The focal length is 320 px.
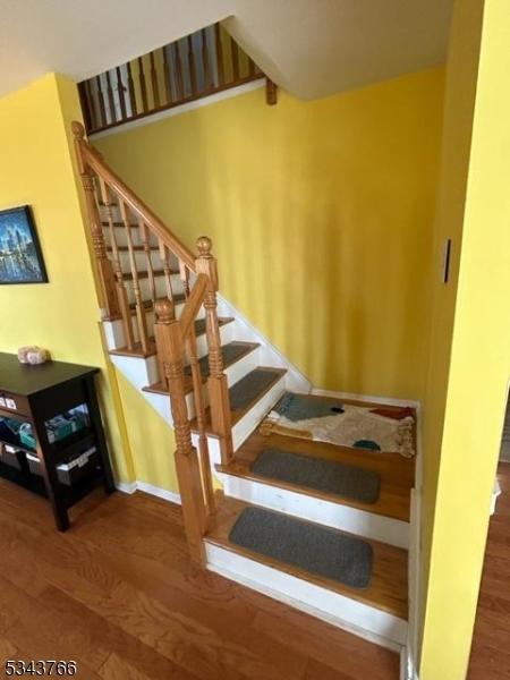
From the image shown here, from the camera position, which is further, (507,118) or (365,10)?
(365,10)

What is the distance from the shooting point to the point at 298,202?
210 cm

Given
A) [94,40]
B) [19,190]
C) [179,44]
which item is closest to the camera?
[94,40]

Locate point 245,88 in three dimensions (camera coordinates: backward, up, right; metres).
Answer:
(-2.03, 1.62, -0.06)

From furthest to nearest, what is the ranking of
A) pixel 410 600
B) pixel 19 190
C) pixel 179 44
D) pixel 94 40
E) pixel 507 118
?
pixel 179 44 > pixel 19 190 > pixel 94 40 > pixel 410 600 > pixel 507 118

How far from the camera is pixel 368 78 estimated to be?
1.70 metres

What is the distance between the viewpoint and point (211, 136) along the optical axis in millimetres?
2213

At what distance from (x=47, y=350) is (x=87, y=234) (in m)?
0.86

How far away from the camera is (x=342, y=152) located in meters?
1.92

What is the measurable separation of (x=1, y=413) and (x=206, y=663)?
1528mm

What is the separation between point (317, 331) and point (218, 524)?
4.52 ft

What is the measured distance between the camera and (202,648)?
1.18m

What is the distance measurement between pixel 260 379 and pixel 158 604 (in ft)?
4.21

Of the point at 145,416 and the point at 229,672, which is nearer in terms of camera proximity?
the point at 229,672

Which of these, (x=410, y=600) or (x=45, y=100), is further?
(x=45, y=100)

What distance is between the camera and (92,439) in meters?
1.90

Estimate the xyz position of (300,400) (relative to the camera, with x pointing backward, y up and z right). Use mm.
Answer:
(-2270, -436, 330)

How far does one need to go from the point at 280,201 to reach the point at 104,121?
1.74m

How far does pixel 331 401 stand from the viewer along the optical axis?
227 cm

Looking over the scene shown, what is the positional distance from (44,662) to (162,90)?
3598 millimetres

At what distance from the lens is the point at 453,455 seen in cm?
69

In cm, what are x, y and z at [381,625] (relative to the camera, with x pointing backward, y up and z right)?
(-115, -104, 46)

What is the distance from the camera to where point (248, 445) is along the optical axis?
181 cm
